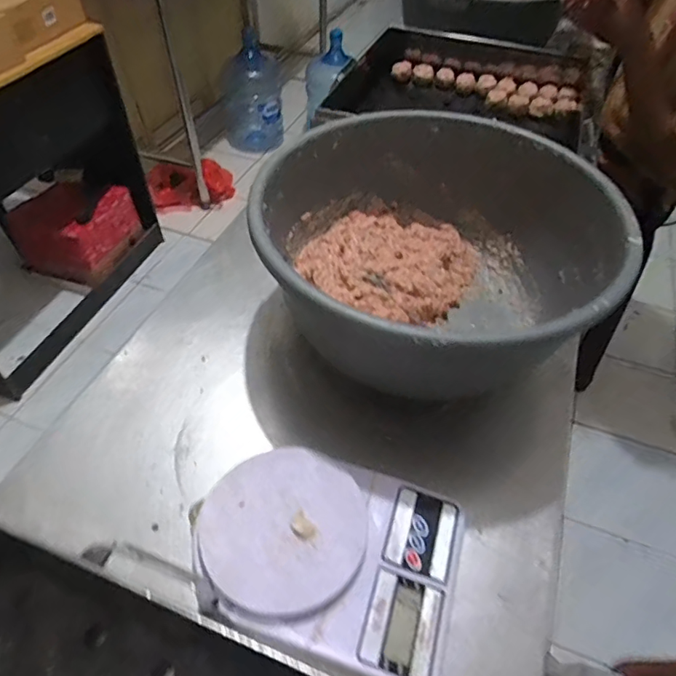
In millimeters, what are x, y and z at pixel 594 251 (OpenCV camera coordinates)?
(265, -89, 516)

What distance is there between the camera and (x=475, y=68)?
3.198 feet

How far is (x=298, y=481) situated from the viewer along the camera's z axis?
435 millimetres

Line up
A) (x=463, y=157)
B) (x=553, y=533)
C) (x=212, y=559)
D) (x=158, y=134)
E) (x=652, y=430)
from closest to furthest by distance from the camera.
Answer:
(x=212, y=559), (x=553, y=533), (x=463, y=157), (x=652, y=430), (x=158, y=134)

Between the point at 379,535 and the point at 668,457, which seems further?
the point at 668,457

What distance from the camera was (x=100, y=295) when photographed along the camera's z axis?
167.3 centimetres

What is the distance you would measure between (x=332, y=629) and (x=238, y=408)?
231 mm

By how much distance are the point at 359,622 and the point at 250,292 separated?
40.0 cm

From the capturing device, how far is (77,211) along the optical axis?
62.45 inches

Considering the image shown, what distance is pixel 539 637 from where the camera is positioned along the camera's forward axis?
1.318 ft

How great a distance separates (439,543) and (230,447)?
0.707 ft

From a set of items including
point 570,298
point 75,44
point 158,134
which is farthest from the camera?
point 158,134

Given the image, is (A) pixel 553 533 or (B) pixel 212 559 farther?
(A) pixel 553 533

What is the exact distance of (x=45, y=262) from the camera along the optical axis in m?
1.618

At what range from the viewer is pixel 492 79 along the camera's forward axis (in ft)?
3.044

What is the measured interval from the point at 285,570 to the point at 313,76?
2.078m

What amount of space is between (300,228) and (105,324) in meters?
1.216

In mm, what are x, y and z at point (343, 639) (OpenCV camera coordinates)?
(4, 223, 371)

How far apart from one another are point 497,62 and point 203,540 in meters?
0.961

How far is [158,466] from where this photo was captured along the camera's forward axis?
48.3cm

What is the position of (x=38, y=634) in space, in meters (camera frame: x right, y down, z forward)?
(-0.226, 0.223, 0.377)

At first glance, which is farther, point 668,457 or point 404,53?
point 668,457

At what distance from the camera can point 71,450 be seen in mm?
499
